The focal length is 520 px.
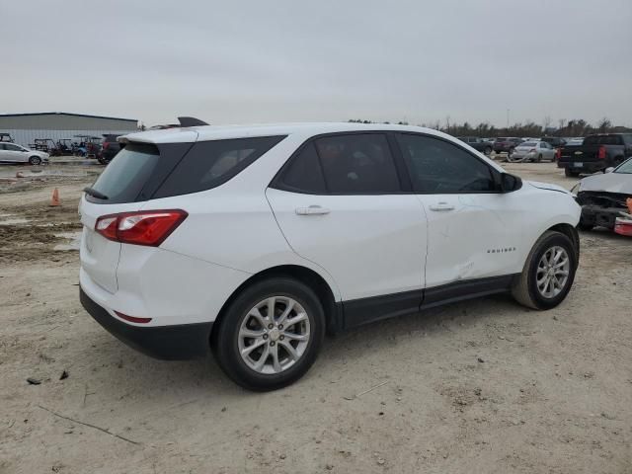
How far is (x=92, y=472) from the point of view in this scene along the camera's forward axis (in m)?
2.66

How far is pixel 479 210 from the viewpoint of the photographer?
14.0 ft

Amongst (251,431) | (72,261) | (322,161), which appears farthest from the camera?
(72,261)

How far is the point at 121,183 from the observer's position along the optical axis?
3258 mm

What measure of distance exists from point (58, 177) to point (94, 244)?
73.2 ft

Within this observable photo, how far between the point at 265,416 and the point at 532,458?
5.00 ft

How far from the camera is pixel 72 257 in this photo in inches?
285

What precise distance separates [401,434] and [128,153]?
251 centimetres

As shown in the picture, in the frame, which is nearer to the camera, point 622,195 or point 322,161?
point 322,161

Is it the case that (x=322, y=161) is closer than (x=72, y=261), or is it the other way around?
(x=322, y=161)

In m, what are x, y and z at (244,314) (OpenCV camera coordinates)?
(-0.44, 0.48, 3.21)

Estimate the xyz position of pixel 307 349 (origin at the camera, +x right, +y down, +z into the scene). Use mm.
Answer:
(-57, 756, 3506)

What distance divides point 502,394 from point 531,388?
0.23 m

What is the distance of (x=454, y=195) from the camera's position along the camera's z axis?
4160 mm

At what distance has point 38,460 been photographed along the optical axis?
109 inches

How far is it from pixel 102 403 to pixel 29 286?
9.92 ft

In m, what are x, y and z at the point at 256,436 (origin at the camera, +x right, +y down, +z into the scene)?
(-0.34, 1.15, 2.98)

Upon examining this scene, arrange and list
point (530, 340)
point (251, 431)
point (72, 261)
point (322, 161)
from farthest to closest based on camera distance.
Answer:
point (72, 261), point (530, 340), point (322, 161), point (251, 431)

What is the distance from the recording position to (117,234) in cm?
299

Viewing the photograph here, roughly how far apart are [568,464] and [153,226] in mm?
2563

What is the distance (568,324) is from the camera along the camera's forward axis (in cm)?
459

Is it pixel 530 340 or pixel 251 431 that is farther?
pixel 530 340

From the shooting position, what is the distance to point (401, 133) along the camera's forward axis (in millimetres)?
4047
